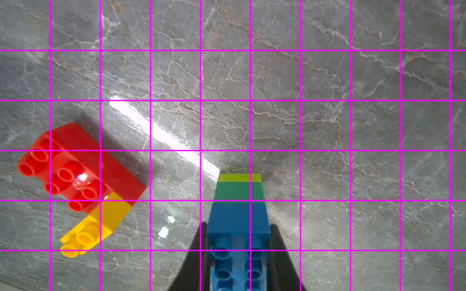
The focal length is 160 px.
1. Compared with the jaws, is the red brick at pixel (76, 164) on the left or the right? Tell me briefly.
left
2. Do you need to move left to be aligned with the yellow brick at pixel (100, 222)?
Yes.
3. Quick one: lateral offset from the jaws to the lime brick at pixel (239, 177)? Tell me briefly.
Something like 0.2cm to the right.
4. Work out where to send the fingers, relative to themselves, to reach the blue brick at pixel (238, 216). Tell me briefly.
Should be 0.1cm to the right, 1.4cm up and 0.0cm back.
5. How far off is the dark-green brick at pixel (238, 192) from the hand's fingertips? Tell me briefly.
About 2.2cm straight-line.
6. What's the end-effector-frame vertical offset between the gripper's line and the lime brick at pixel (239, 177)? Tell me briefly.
1.3cm up in the tool frame.
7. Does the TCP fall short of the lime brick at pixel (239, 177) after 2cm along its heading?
Yes.
